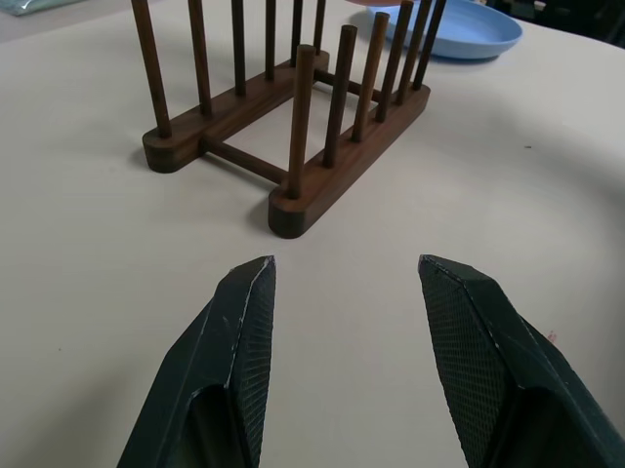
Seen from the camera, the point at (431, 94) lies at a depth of 15 in.
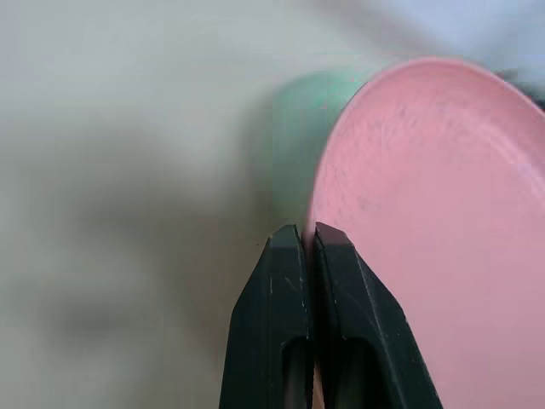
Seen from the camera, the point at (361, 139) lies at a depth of 6 in.
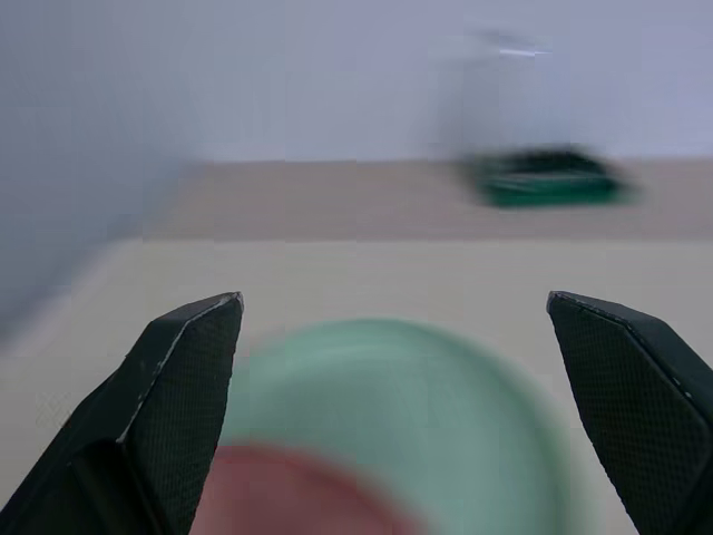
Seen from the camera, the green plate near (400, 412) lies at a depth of 10 in.
